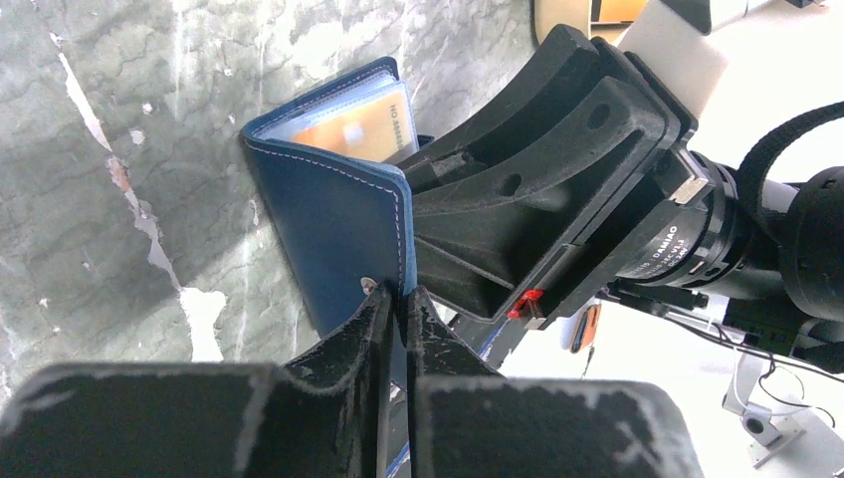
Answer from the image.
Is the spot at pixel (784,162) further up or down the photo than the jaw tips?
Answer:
up
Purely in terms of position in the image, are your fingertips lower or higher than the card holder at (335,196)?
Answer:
lower
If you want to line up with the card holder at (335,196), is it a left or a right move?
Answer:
left
